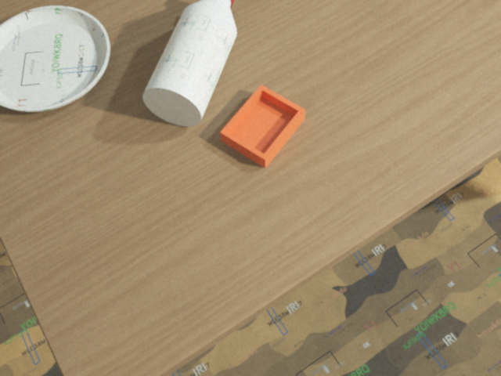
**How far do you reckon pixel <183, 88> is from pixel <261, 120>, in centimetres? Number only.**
9.8

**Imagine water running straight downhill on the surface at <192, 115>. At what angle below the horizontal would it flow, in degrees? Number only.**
90

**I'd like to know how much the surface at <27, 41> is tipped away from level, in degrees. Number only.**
0

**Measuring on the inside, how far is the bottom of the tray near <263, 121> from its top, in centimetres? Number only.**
1.3

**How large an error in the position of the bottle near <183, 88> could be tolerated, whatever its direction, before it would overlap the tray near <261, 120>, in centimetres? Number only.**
2.5

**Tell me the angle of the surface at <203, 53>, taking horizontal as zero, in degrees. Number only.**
33

